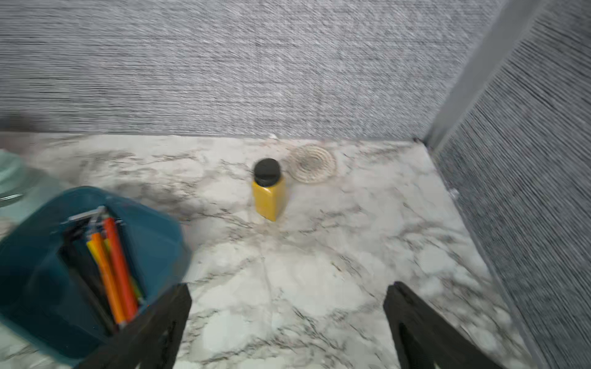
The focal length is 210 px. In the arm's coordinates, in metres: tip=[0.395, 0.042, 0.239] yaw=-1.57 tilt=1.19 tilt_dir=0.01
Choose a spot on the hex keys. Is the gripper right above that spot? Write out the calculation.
Hex keys: pixel (126, 282)
Going straight down, the gripper lands at: (291, 349)
Offset right in the image ≈ -0.239 m
Offset up in the image ≈ 0.067 m
Image right, in the arm's axes = (cos(yaw), sin(yaw)) = (cos(-1.57), sin(-1.57)) = (0.001, -1.000)
Image up, in the arm's axes = (-sin(yaw), cos(yaw)) = (1.000, 0.001)
Move = offset right × image right + offset up × image up = -0.239 × (0.001, -1.000) + 0.067 × (1.000, 0.001) = (0.067, 0.239) m
Target = tip + move = (0.395, 0.042) + (0.067, 0.239) = (0.462, 0.281) m
Length of the move = √(0.067² + 0.239²) = 0.248 m
Lined up (within 0.02 m)? 0.248 ≥ 0.02, so no
